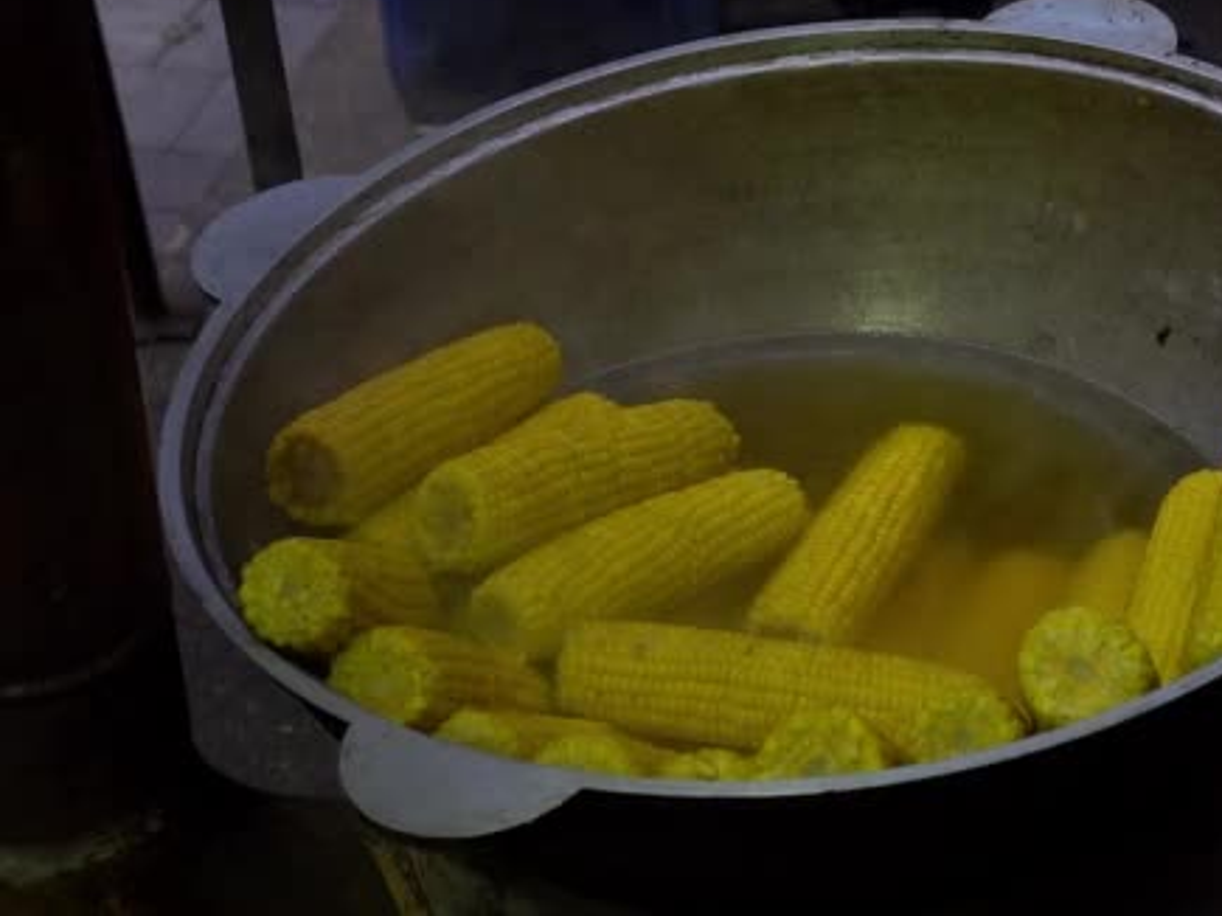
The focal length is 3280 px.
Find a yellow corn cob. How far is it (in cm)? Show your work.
Position in the image: (771, 689)
Edge pixels: (557, 667), (1018, 717)
Apparent span = √((1018 − 557)² + (717 − 667)²) = 464 px
Physical span ≈ 19.1 cm
Depth = focal length × physical span / apparent span = 3280 × 19.1 / 464 = 135.0 cm
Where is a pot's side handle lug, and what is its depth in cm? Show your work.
Position in the image: (442, 785)
Edge pixels: (338, 765), (563, 802)
Apparent span = √((563 − 338)² + (802 − 765)²) = 228 px
Physical span ≈ 8.2 cm
Depth = focal length × physical span / apparent span = 3280 × 8.2 / 228 = 118.0 cm
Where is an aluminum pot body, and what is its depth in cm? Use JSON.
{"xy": [869, 243], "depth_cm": 167.2}
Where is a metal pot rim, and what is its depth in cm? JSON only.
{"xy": [779, 54], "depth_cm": 159.1}
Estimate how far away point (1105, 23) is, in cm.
156.0
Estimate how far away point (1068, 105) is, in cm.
158.7
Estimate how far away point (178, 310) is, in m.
2.157
